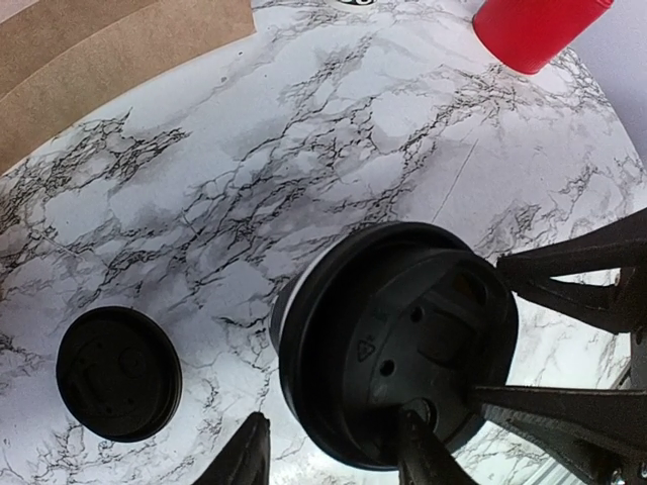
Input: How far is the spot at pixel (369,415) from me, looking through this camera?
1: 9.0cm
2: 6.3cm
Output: 1: 9.0cm
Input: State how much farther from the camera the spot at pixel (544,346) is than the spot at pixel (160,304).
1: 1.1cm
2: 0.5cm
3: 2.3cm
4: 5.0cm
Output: 4: 5.0cm
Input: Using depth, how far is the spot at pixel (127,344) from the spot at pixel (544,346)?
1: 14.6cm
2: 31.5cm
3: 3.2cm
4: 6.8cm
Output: 2: 31.5cm
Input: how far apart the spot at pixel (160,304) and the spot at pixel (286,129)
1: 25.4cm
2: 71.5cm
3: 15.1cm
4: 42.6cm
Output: 3: 15.1cm
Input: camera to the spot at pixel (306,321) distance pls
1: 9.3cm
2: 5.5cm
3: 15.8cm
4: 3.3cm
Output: 1: 9.3cm
